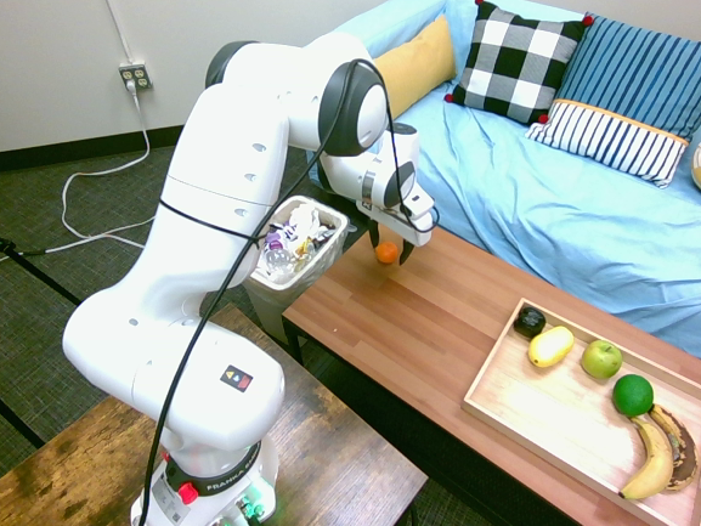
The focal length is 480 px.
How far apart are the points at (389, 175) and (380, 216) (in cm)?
22.6
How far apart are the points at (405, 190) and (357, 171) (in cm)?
9.7
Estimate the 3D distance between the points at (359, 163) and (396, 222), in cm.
21.2
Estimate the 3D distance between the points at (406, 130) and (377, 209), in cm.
22.7
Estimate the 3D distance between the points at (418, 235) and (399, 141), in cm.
21.6
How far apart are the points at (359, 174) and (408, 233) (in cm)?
21.9
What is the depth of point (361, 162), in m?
0.919
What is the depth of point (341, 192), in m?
0.947
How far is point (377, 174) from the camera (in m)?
0.902
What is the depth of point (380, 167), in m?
0.906
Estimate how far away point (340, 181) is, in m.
0.929
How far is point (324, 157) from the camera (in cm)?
85.6
